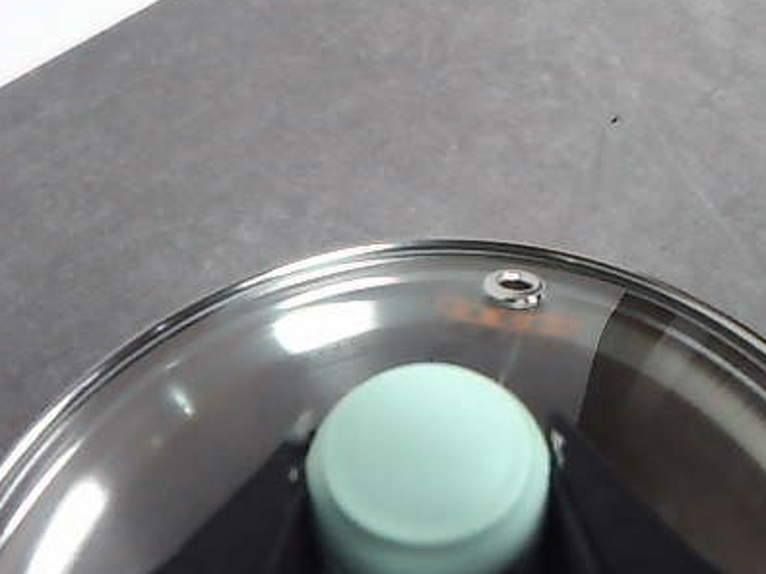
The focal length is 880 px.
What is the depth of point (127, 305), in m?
0.373
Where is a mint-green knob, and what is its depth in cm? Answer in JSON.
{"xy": [429, 456], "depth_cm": 10.1}
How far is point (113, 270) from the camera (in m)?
0.388
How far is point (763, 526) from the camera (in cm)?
14.5
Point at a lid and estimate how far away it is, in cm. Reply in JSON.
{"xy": [749, 460], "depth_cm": 15.1}
